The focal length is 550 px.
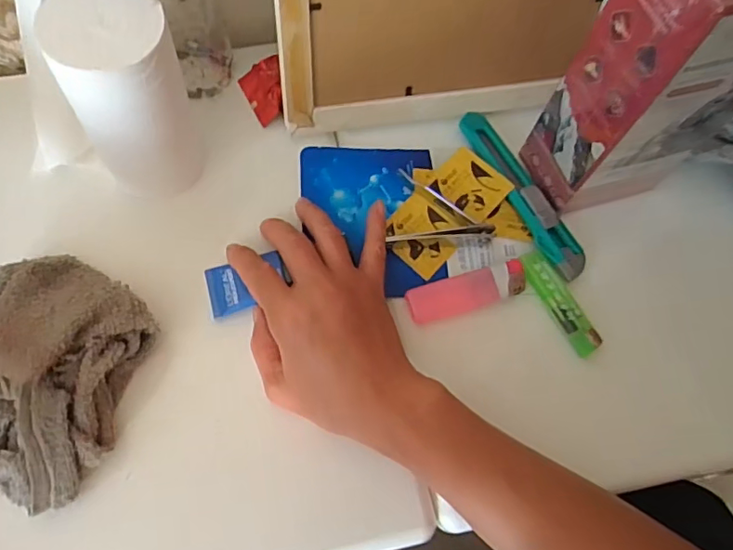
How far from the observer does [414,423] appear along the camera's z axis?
0.958ft

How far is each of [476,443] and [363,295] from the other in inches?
4.03

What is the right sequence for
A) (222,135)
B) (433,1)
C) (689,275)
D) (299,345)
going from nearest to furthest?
(299,345) < (433,1) < (222,135) < (689,275)

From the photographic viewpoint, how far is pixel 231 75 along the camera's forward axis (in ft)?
1.447

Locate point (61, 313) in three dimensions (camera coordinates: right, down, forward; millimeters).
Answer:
(-173, 22, 297)

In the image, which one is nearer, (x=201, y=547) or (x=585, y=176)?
(x=201, y=547)

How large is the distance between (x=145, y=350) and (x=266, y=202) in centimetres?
13.2

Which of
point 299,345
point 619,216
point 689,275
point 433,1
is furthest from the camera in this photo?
point 619,216

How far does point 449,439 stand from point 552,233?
0.601ft

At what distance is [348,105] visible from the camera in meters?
0.411

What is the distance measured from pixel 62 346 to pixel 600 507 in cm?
29.9

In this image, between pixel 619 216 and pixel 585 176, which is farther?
pixel 619 216

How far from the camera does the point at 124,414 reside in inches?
12.64

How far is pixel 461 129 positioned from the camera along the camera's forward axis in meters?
0.433

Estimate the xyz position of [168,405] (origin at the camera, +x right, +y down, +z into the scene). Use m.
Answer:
(-0.123, 0.081, 0.327)

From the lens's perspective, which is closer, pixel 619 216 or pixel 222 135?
pixel 222 135

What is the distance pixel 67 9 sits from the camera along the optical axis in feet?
0.970

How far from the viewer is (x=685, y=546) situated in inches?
11.68

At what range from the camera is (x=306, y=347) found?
0.300 metres

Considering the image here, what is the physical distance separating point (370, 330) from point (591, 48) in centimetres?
21.2

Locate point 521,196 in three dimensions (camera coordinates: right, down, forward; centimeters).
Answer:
(10.9, -5.6, 40.4)

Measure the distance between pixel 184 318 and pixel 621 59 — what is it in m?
0.302

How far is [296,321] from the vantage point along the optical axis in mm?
299
